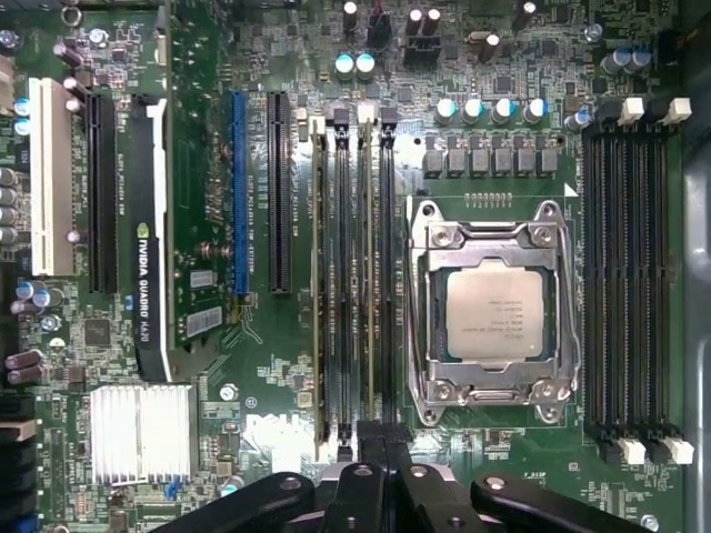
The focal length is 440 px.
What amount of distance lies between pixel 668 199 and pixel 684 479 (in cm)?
13.0

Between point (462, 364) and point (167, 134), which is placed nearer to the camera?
point (167, 134)

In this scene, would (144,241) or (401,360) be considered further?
(401,360)

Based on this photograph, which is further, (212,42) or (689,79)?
(689,79)

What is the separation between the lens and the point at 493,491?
0.338 ft

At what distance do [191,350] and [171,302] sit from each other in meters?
0.030

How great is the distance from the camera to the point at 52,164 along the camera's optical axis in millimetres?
189

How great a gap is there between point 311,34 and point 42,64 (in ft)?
0.412

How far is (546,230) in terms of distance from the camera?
196mm

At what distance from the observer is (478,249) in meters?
0.197

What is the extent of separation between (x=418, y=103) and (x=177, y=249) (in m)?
0.129

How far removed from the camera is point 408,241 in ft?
0.655

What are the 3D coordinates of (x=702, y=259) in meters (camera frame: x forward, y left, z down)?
(0.196, -0.157, -0.006)

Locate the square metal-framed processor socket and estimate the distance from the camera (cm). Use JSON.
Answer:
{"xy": [496, 311], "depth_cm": 19.6}

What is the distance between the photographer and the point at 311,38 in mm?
202

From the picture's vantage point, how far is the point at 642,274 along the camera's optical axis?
0.651 feet

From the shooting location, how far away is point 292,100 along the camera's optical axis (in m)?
0.203

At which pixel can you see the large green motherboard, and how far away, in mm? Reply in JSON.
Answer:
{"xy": [223, 177], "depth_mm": 179}

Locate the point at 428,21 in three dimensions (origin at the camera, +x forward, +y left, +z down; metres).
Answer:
(0.193, -0.033, -0.111)
